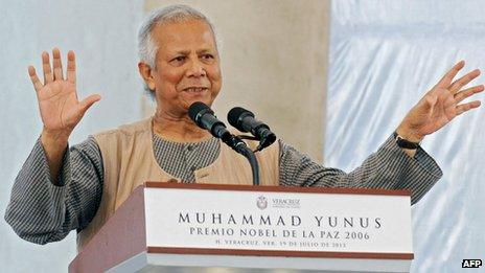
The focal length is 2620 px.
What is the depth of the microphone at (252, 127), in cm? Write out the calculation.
Edge pixels: (232, 107), (269, 146)
Real size across the view ≈ 12.9 cm
Size in the image = sqrt((269 - 232)^2 + (146 - 107)^2) = 54 px
Depth = focal length * real size / size in the image = 2620 * 12.9 / 54 = 625.9 cm
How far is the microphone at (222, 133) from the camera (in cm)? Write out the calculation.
Edge pixels: (190, 105), (259, 177)
Real size across the view ≈ 23.7 cm
Size in the image = sqrt((259 - 190)^2 + (177 - 105)^2) = 100 px
Depth = focal length * real size / size in the image = 2620 * 23.7 / 100 = 620.9 cm
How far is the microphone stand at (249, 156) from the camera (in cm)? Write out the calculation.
Edge pixels: (224, 133), (259, 183)
Real size across the view ≈ 14.6 cm
Size in the image = sqrt((259 - 224)^2 + (183 - 133)^2) = 61 px
Depth = focal length * real size / size in the image = 2620 * 14.6 / 61 = 627.1 cm
